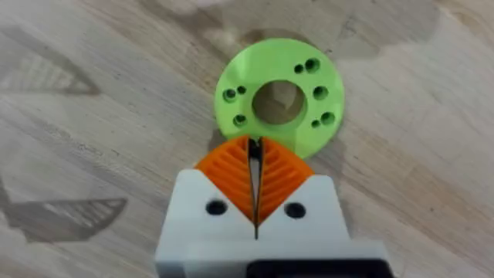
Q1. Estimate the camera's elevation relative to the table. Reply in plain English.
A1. The lens's height over the table is 8.2 inches.

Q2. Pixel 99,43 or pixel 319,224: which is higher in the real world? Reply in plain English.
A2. Of pixel 99,43 and pixel 319,224, pixel 319,224 is higher.

